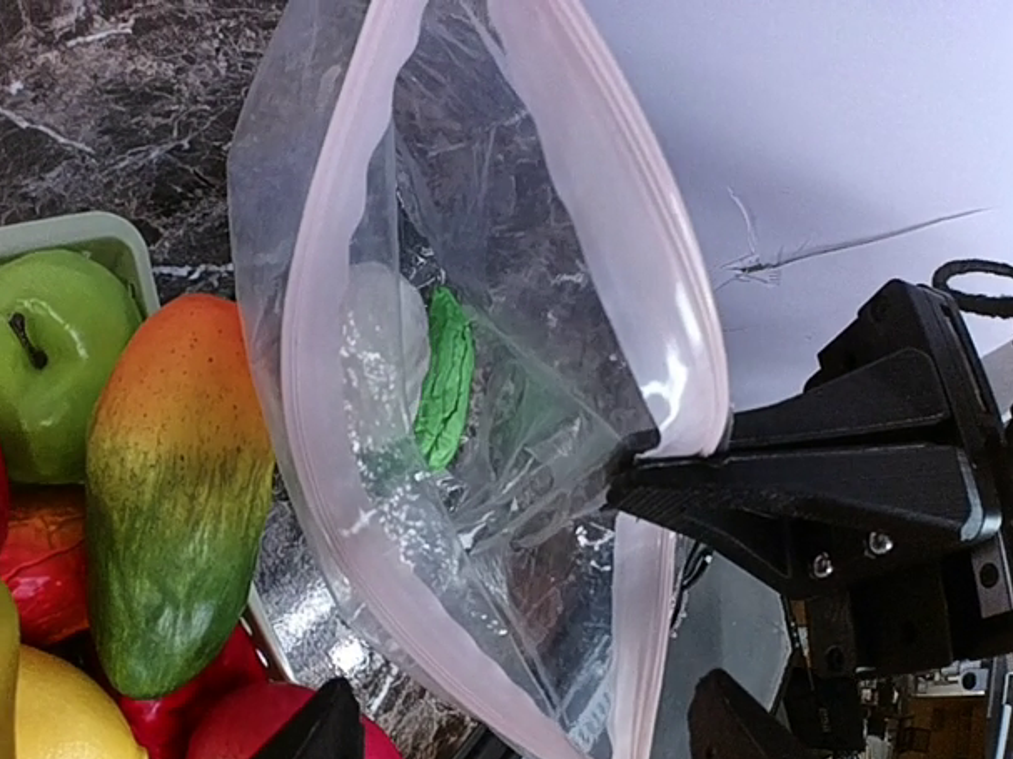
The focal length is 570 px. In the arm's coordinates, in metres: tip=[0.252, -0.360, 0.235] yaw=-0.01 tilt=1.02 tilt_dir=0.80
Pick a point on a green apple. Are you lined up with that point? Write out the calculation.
Green apple: pixel (67, 317)
Going straight down, the gripper lands at: (241, 617)
Offset right in the picture ≈ -0.076 m
Offset up in the picture ≈ 0.089 m
Picture right, in the arm's axes = (cos(yaw), sin(yaw)) = (cos(-0.01), sin(-0.01)) = (1.000, -0.010)
Picture up, in the arm's axes = (-sin(yaw), cos(yaw)) = (0.010, 1.000)
Move = offset right * picture right + offset up * picture up = -0.076 * (1.000, -0.010) + 0.089 * (0.010, 1.000) = (-0.075, 0.090) m
New position = tip + move = (0.252, -0.360) + (-0.075, 0.090) = (0.177, -0.270) m
Length of the move = sqrt((-0.075)^2 + 0.090^2) = 0.117 m
Lined up (within 0.02 m)? 0.117 >= 0.02, so no
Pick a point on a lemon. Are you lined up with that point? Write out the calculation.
Lemon: pixel (79, 751)
Going straight down, the gripper lands at: (241, 617)
Offset right in the picture ≈ -0.067 m
Offset up in the picture ≈ -0.035 m
Picture right, in the arm's axes = (cos(yaw), sin(yaw)) = (cos(-0.01), sin(-0.01)) = (1.000, -0.010)
Picture up, in the arm's axes = (-sin(yaw), cos(yaw)) = (0.010, 1.000)
Move = offset right * picture right + offset up * picture up = -0.067 * (1.000, -0.010) + (-0.035) * (0.010, 1.000) = (-0.067, -0.034) m
New position = tip + move = (0.252, -0.360) + (-0.067, -0.034) = (0.185, -0.394) m
Length of the move = sqrt((-0.067)^2 + (-0.034)^2) = 0.075 m
Lined up (within 0.02 m)? 0.075 >= 0.02, so no
